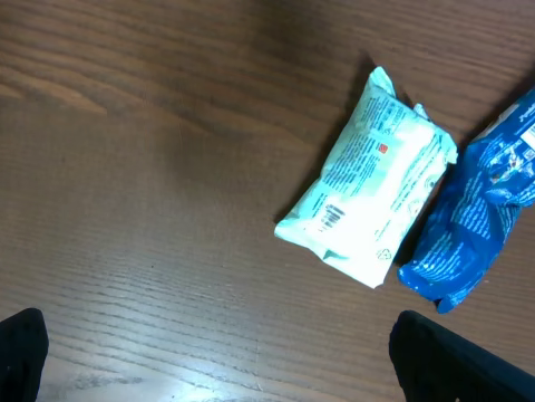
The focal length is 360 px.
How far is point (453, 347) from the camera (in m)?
0.073
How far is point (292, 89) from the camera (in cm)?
26.5
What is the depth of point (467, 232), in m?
0.241
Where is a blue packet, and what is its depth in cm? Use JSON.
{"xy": [517, 154], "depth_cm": 24.2}
